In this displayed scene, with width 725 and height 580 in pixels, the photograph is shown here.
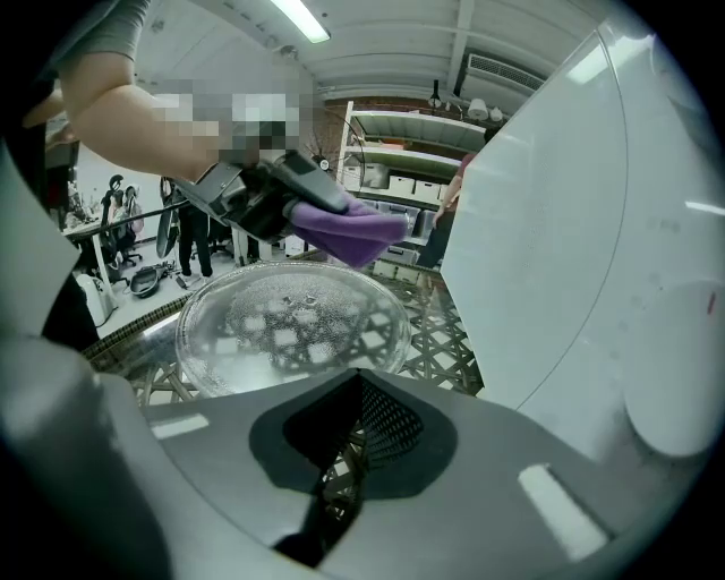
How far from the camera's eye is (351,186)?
1652mm

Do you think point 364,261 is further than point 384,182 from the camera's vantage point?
No

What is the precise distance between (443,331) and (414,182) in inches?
67.16

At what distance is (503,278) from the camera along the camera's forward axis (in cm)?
12.0

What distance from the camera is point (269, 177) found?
0.471 ft

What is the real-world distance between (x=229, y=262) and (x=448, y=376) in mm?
2590

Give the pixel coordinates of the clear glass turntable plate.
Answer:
[296,323]

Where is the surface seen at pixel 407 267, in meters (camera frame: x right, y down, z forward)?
(0.117, -0.048, 0.435)

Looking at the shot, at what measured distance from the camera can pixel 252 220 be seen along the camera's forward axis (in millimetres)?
162

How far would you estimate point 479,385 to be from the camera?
13.5 cm

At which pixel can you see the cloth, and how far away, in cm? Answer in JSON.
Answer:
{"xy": [346, 227], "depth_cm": 15.8}

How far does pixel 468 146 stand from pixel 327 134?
6.298 ft

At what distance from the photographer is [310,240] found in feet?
0.616

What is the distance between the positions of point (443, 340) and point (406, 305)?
0.289ft

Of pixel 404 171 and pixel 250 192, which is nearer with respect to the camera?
pixel 250 192

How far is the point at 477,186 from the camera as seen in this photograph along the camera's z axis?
0.702 feet

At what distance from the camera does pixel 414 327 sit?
219mm

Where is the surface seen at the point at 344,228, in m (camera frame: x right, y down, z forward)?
(-0.017, -0.056, 0.158)

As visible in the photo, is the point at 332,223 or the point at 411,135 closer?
the point at 332,223
